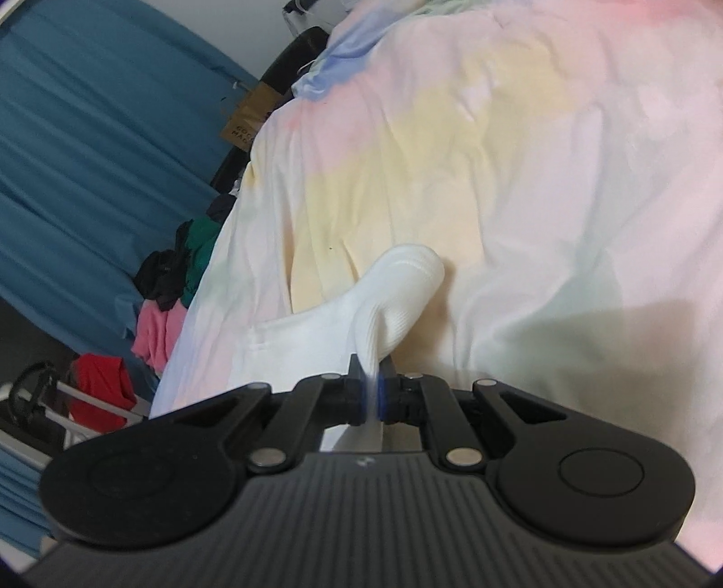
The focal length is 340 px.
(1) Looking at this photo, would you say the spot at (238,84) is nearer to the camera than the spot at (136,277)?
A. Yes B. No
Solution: B
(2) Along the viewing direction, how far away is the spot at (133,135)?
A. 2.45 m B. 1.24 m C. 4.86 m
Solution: B
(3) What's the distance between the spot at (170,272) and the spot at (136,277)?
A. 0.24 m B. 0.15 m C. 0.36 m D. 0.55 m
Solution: C
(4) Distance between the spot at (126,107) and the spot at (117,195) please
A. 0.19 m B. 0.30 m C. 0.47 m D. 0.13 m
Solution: C
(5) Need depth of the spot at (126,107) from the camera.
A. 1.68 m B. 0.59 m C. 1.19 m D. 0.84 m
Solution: C
